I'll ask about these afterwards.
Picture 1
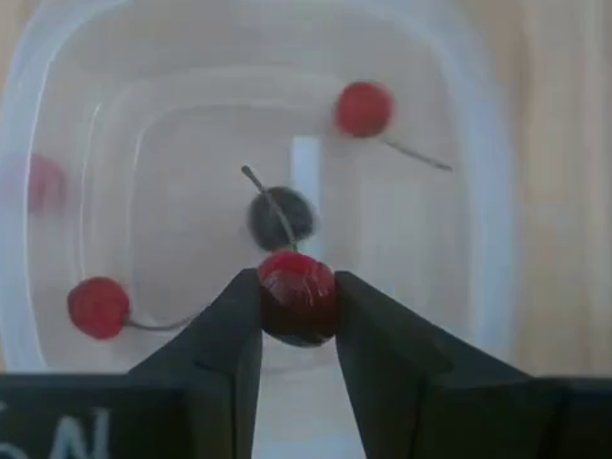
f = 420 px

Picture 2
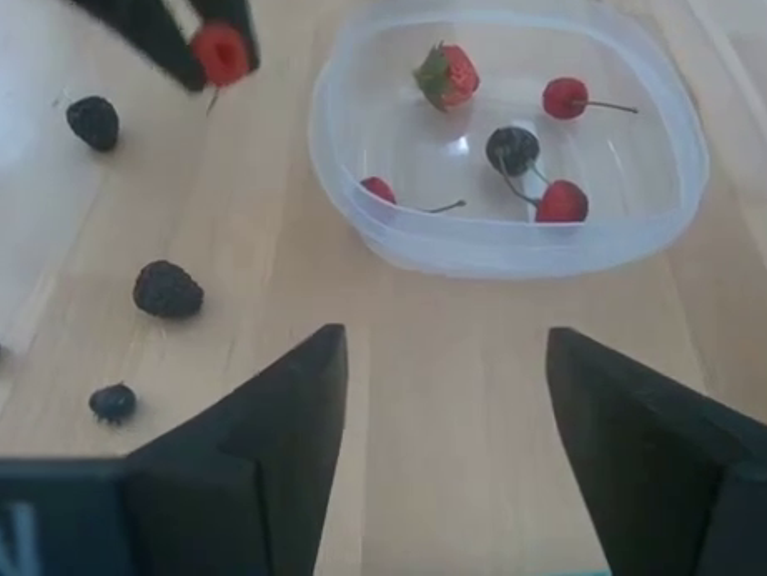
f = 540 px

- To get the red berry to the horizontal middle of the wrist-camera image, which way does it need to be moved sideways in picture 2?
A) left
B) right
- B) right
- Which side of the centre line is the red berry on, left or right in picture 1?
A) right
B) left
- B) left
